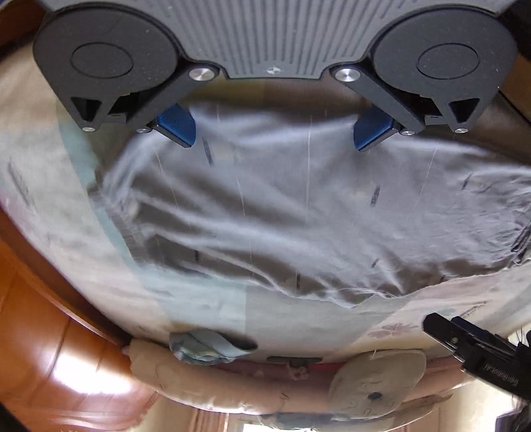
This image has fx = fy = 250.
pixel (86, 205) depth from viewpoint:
8 inches
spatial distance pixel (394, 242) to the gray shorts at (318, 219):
3 inches
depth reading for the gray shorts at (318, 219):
8 inches
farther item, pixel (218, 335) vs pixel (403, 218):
pixel (218, 335)
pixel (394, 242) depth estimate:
8 inches
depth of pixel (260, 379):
27 inches
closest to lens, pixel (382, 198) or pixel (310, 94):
pixel (310, 94)
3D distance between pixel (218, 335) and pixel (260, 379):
15 inches
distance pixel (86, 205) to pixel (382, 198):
11 inches
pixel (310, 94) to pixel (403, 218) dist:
5 inches
